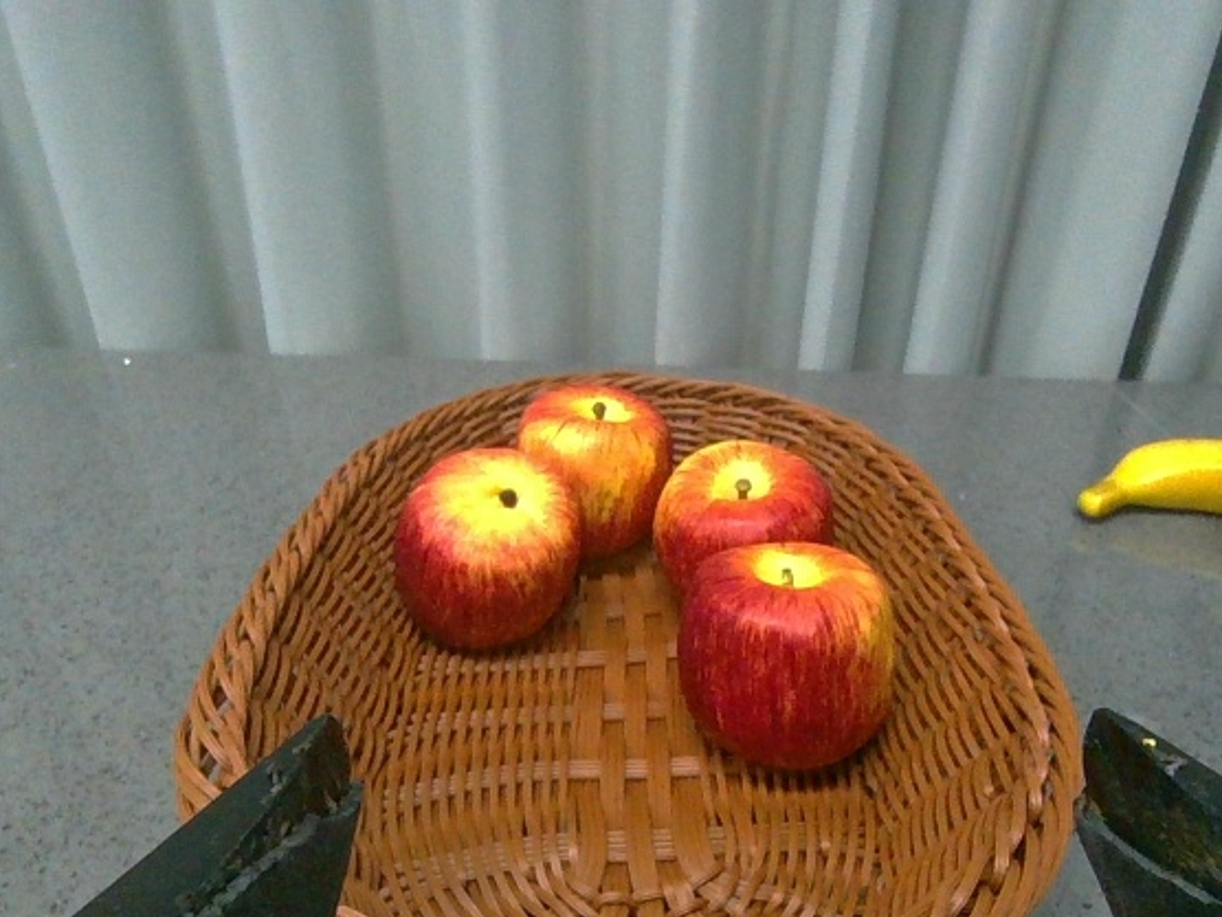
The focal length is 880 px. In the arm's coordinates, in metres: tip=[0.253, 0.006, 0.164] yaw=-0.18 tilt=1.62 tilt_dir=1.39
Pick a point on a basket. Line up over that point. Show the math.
Basket: at (469, 878)
Going straight down, the gripper lands: below the picture
Gap right in the picture ~ -0.048 m
Gap up in the picture ~ 0.094 m
Picture right, in the arm's axes = (cos(yaw), sin(yaw)) = (cos(-0.18), sin(-0.18)) = (0.984, -0.179)
Picture up, in the arm's axes = (-sin(yaw), cos(yaw)) = (0.179, 0.984)
Move = gap right * picture right + gap up * picture up = -0.048 * (0.984, -0.179) + 0.094 * (0.179, 0.984) = (-0.030, 0.101) m
Target = tip + move = (0.253, 0.006) + (-0.030, 0.101) = (0.223, 0.107) m
Length of the move = sqrt((-0.030)**2 + 0.101**2) = 0.105 m
Lined up already (within 0.02 m)? 0.105 >= 0.02, so no
